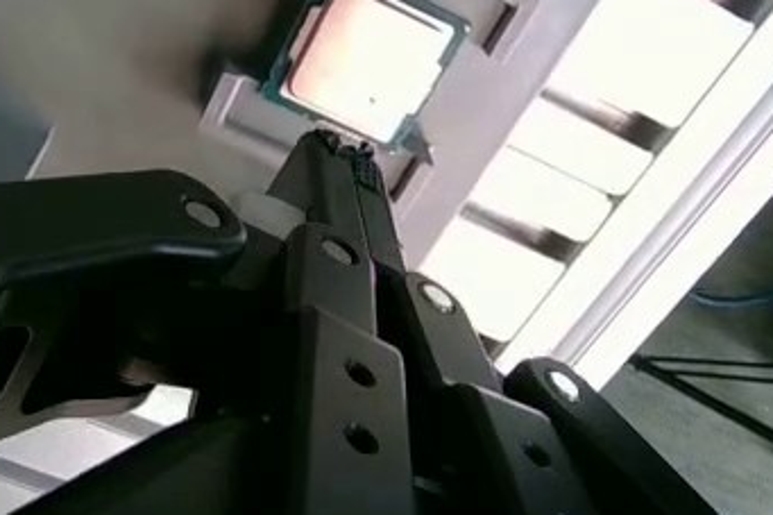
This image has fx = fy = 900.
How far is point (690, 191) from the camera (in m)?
0.25
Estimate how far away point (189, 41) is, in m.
0.22
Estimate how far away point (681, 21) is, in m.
0.22
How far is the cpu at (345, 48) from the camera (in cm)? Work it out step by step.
Real size ≈ 3.6 cm
Edge pixels: (293, 22), (431, 92)
Size in the image = √((431 − 293)² + (92 − 22)²) = 155 px
Depth = focal length × real size ÷ size in the image = 900 × 3.6 ÷ 155 = 20.9 cm
